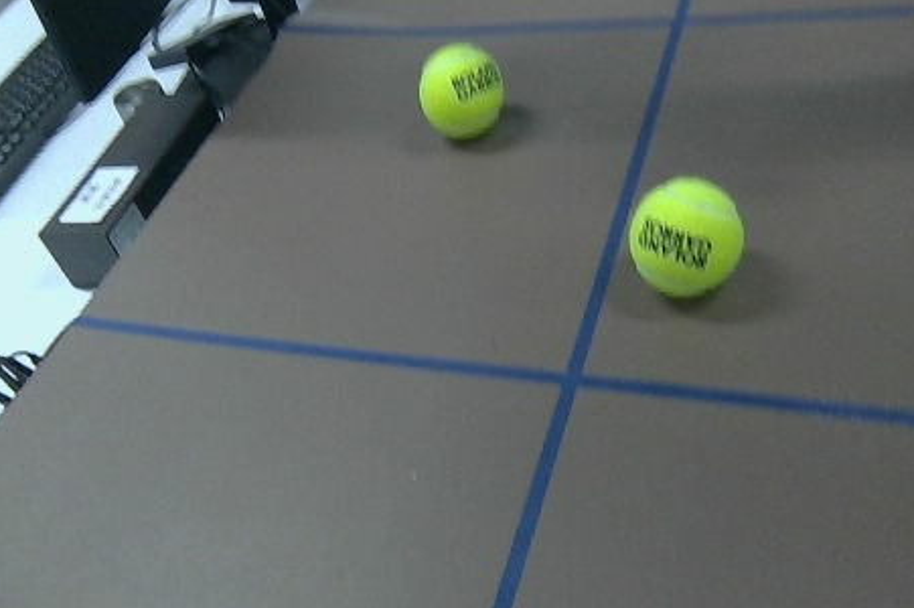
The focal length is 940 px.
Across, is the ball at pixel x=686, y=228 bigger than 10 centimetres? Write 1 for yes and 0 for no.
0
